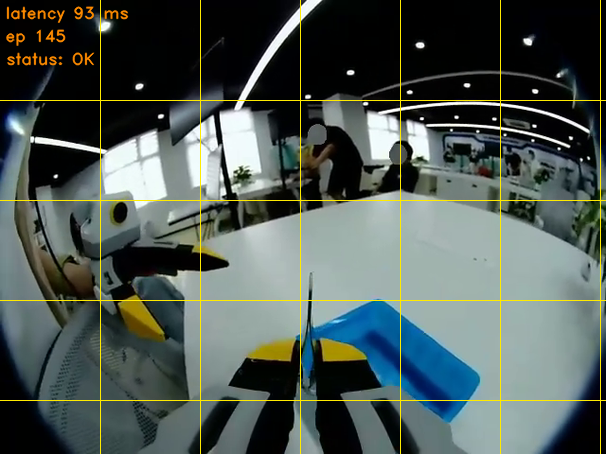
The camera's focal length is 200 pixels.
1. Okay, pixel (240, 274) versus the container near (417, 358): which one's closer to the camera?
the container near (417, 358)
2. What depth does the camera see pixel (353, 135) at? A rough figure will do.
350 centimeters
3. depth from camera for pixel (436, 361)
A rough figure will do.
14 centimeters
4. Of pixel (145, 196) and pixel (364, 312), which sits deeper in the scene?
pixel (145, 196)
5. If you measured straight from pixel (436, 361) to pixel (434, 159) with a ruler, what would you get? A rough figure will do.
743 centimeters
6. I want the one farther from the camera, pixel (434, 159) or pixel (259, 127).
pixel (434, 159)
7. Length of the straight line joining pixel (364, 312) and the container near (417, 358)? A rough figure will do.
9 centimeters
